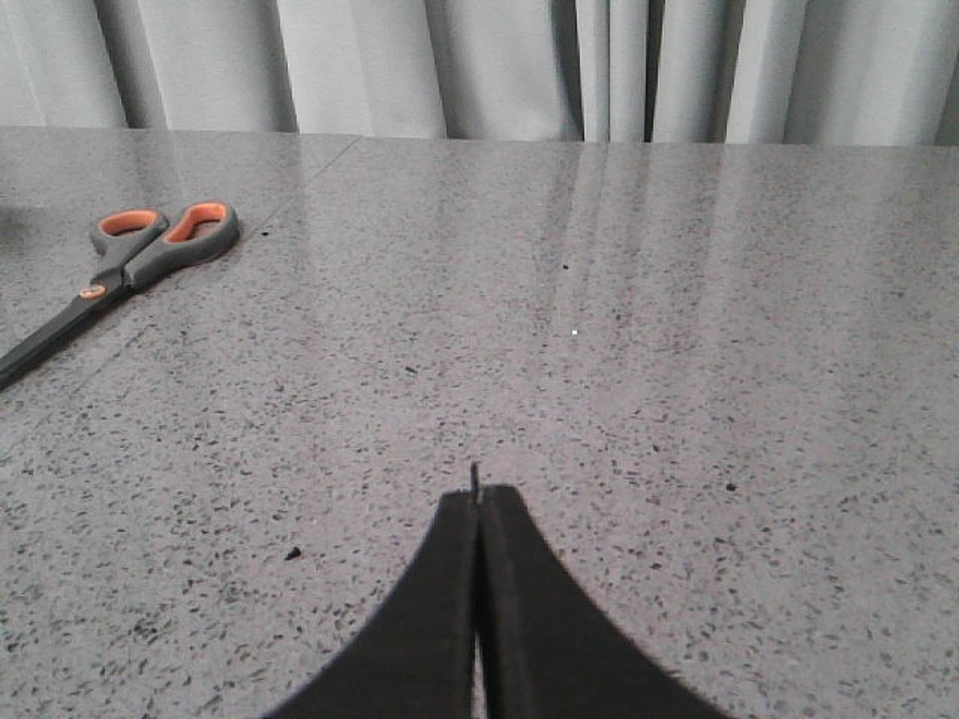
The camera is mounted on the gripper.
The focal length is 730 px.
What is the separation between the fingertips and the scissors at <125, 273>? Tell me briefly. About 306 millimeters from the scissors at <125, 273>.
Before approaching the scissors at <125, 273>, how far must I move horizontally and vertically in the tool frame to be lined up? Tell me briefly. You'd move 172 millimeters left and 23 millimeters down.
